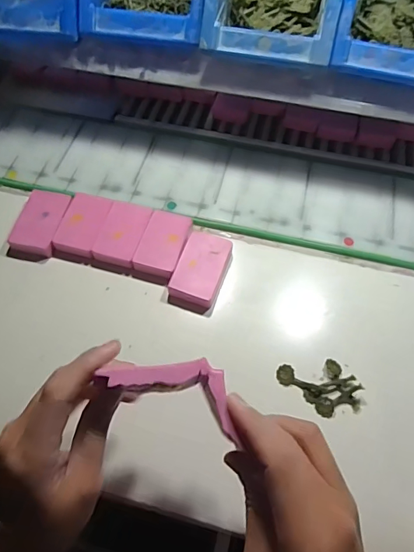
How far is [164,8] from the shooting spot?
43.0 centimetres

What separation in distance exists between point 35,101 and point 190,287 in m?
0.37

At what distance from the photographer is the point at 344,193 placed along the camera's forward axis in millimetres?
480

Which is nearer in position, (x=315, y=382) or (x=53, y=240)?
(x=315, y=382)

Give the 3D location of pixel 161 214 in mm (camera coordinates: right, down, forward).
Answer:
(-48, -66, 453)

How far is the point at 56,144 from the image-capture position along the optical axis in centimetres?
51.7

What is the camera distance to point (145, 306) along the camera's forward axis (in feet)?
1.39

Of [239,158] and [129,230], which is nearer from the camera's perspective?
[129,230]

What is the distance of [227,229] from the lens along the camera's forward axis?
46.0cm

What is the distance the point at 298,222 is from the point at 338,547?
301mm

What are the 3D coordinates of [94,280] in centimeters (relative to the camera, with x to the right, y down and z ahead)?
(-11.3, 0.3, 43.7)

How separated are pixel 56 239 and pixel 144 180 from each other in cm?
11.7

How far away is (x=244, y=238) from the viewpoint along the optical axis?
0.46 m

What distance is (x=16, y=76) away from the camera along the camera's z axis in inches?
23.75

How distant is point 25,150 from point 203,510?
428 mm

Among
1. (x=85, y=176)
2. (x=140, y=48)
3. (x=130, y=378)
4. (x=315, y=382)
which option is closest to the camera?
(x=130, y=378)

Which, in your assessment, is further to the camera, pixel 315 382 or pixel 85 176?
pixel 85 176

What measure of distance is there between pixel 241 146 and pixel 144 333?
256 millimetres

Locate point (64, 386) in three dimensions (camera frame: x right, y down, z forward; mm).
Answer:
(-82, 62, 255)

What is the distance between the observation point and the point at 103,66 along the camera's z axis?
0.43 m

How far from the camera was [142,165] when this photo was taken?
1.632ft

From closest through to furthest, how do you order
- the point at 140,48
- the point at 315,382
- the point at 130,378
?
1. the point at 130,378
2. the point at 315,382
3. the point at 140,48

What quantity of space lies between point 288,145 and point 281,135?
1.6cm
